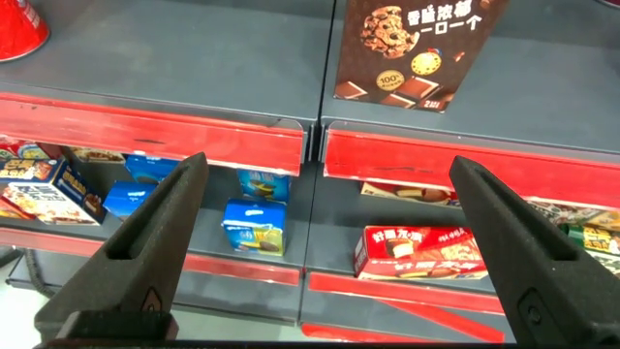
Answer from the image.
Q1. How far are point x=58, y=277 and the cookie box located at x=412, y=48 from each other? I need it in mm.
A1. 1159 millimeters

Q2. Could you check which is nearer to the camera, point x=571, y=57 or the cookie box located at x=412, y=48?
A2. the cookie box located at x=412, y=48

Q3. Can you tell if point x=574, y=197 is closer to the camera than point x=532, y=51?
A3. yes

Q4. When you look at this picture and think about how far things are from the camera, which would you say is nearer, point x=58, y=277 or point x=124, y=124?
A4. point x=124, y=124

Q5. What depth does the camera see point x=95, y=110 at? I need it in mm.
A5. 249 millimeters

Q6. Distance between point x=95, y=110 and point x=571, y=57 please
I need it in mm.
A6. 425 millimeters

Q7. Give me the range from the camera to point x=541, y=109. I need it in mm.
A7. 261 millimeters

